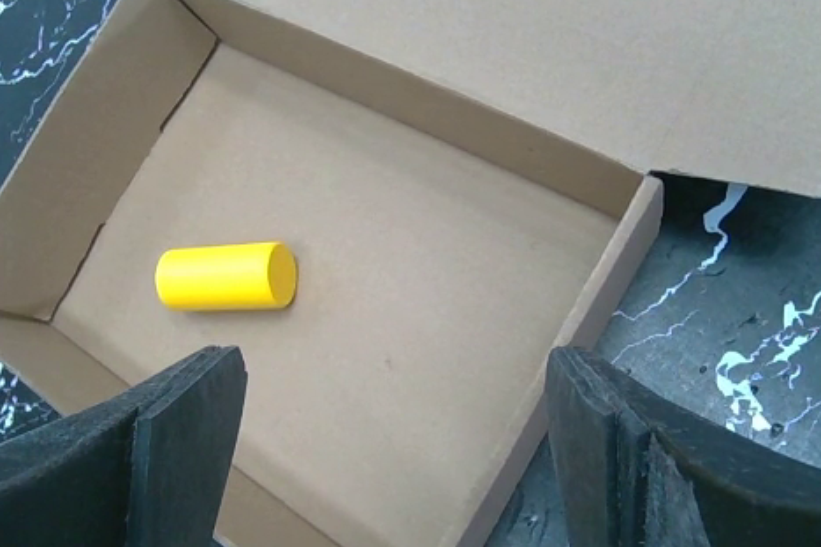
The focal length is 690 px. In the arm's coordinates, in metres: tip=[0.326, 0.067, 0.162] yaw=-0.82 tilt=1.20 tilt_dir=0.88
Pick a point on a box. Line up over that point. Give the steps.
Box: at (415, 69)
Spot straight below the gripper: (507, 424)
Offset right in the picture ≈ -0.019 m
Offset up in the picture ≈ 0.130 m
Picture right, in the arm's axes = (cos(yaw), sin(yaw)) = (cos(-0.82), sin(-0.82)) = (0.682, -0.731)
Picture up, in the arm's axes = (-sin(yaw), cos(yaw)) = (0.731, 0.682)
Move = offset right · picture right + offset up · picture up = -0.019 · (0.682, -0.731) + 0.130 · (0.731, 0.682) = (0.082, 0.103) m
Target = tip + move = (0.326, 0.067) + (0.082, 0.103) = (0.408, 0.170) m
Length of the move = √(0.082² + 0.103²) = 0.132 m
Lined up before the move (within 0.02 m)? 0.132 ≥ 0.02, so no
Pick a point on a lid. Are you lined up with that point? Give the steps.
Lid: at (725, 16)
Spot straight below the gripper: (507, 424)
Offset right in the picture ≈ 0.092 m
Offset up in the picture ≈ 0.128 m
Picture right, in the arm's axes = (cos(yaw), sin(yaw)) = (cos(-0.82), sin(-0.82)) = (0.682, -0.731)
Picture up, in the arm's axes = (-sin(yaw), cos(yaw)) = (0.731, 0.682)
Move = offset right · picture right + offset up · picture up = 0.092 · (0.682, -0.731) + 0.128 · (0.731, 0.682) = (0.156, 0.020) m
Target = tip + move = (0.326, 0.067) + (0.156, 0.020) = (0.482, 0.087) m
Length of the move = √(0.156² + 0.020²) = 0.157 m
Lined up (within 0.02 m)? 0.157 ≥ 0.02, so no
